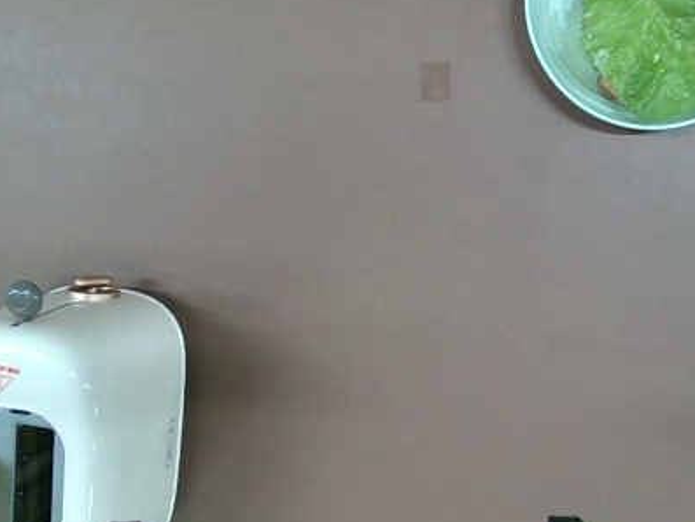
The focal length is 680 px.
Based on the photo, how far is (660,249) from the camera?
0.536 metres

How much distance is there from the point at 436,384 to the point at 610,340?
0.489ft

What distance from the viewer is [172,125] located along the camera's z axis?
1.869 feet

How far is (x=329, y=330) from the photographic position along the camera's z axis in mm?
574

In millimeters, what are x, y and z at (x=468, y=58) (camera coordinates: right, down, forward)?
(96, -161, 536)

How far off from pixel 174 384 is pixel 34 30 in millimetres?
311

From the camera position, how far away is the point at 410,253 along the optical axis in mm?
558

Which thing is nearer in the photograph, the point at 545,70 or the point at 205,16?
the point at 545,70

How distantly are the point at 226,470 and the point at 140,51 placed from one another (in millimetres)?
361

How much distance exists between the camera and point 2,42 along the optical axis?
0.577 m

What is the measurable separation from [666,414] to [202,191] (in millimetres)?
431

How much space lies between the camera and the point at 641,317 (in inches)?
21.43

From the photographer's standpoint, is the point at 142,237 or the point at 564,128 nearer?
the point at 564,128

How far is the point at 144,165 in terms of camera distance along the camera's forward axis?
57.6 cm

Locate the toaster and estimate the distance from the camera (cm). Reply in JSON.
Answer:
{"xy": [90, 409], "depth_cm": 44.1}

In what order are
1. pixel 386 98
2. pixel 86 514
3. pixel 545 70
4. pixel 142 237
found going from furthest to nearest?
1. pixel 142 237
2. pixel 386 98
3. pixel 545 70
4. pixel 86 514

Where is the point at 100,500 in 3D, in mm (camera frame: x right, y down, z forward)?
(-164, 159, 458)

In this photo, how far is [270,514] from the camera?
601mm
